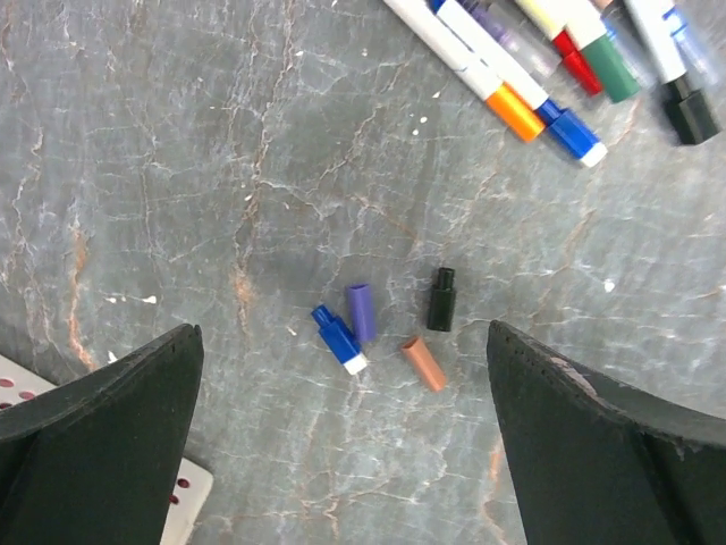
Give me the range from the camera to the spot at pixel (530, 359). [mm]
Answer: 114 mm
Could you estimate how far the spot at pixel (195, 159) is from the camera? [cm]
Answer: 26.6 cm
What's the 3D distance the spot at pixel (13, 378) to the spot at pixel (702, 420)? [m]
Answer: 0.332 m
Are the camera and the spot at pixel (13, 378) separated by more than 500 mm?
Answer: No
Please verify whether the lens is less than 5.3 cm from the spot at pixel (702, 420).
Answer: No
